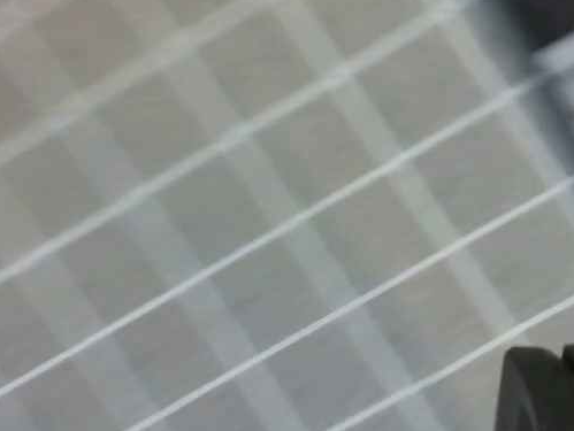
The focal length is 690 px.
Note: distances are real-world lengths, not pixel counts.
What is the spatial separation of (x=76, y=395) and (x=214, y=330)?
71mm

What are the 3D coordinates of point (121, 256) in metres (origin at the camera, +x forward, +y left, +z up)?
(0.322, 0.077, -0.019)

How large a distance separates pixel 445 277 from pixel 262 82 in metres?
0.12

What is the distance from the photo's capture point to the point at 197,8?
0.32 meters

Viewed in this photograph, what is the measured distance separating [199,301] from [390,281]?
8.8 cm

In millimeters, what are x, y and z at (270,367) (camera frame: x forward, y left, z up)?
(316, 7, -69)

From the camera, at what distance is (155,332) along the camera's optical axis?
32.0cm

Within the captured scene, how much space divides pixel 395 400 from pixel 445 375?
0.03 metres

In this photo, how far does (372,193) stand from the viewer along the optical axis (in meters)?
0.32

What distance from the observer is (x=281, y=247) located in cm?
31.8

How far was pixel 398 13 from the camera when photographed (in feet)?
1.05

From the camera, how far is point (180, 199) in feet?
1.05

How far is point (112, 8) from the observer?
325 millimetres

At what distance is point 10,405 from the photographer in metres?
0.32

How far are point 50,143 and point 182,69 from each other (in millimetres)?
71

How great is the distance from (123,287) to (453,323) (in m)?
0.15

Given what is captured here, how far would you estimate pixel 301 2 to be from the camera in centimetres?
32.1

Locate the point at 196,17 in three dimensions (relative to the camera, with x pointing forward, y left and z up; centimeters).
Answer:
(32.3, 4.2, 9.2)
